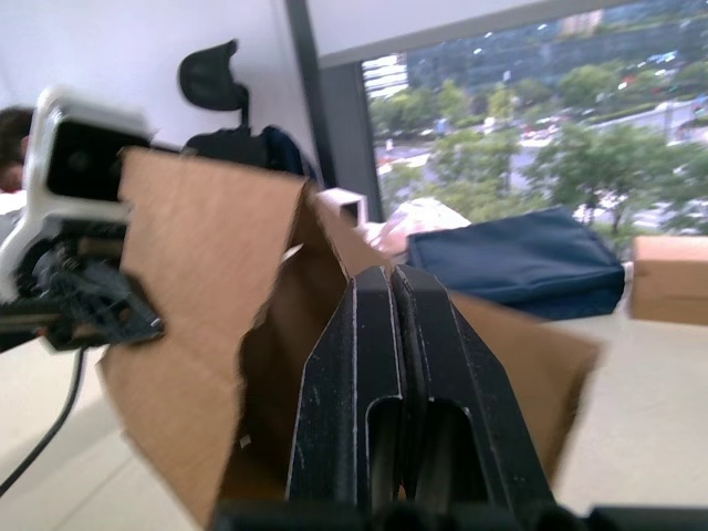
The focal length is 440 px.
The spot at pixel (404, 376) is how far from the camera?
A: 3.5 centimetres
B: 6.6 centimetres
B
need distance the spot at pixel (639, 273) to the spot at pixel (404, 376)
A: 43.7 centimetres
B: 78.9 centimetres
A
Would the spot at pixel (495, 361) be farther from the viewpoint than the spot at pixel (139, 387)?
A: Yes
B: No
B
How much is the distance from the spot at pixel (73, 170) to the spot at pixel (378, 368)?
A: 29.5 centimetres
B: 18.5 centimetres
B
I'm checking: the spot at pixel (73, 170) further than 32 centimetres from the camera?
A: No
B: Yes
A
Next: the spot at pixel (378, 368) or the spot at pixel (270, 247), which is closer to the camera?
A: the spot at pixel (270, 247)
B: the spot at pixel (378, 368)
B
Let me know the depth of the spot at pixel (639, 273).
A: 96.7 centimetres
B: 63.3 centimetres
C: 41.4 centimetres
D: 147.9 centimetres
C
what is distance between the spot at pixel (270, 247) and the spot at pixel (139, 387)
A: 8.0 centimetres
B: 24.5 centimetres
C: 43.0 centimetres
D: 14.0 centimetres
A
